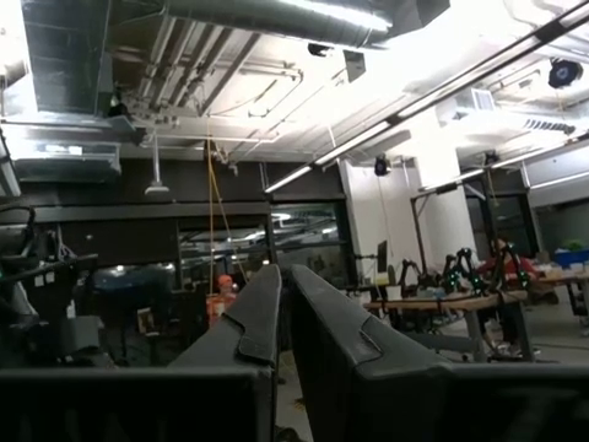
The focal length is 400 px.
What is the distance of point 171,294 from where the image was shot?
4.584m

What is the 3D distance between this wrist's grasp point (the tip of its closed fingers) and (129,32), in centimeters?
308.5

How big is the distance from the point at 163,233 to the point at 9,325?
14.790ft

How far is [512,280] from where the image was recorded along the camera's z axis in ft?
11.985

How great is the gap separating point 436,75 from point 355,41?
115.5 centimetres

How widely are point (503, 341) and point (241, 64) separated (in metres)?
3.312

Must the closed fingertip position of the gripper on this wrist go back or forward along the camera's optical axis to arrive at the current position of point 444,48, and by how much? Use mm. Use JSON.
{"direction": "forward", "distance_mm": 2853}

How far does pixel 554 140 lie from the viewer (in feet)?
17.429

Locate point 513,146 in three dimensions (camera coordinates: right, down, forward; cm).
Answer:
(283.6, -96.9, 547.5)

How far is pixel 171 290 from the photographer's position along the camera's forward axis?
181.48 inches

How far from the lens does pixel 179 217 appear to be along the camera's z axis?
15.621ft

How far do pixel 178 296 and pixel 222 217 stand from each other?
113.9 cm

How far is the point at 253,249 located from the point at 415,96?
258.7cm

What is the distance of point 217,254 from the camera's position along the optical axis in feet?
15.931

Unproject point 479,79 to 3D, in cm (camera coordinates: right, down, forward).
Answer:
(137.9, -106.8, 313.2)

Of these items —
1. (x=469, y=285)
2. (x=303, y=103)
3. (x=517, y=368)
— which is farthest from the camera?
(x=303, y=103)

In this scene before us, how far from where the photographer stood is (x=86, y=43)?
2.316m

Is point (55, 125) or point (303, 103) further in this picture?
point (303, 103)

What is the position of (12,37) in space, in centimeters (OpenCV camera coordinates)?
(-193.1, -126.1, 251.7)

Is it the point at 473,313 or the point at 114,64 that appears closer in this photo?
the point at 114,64

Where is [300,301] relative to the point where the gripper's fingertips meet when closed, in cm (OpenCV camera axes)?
(0.2, 0.0, -2.1)

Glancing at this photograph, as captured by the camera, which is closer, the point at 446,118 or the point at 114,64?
the point at 114,64

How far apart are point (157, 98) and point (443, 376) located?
3869 millimetres

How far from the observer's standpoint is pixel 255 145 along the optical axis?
4.769 m

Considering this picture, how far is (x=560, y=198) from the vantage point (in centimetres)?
521.9

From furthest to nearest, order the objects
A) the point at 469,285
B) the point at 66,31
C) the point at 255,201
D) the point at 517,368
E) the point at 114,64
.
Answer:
the point at 255,201, the point at 469,285, the point at 114,64, the point at 66,31, the point at 517,368

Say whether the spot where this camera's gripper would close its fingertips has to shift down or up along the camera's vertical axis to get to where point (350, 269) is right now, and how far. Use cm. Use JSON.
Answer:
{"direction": "down", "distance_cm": 62.4}
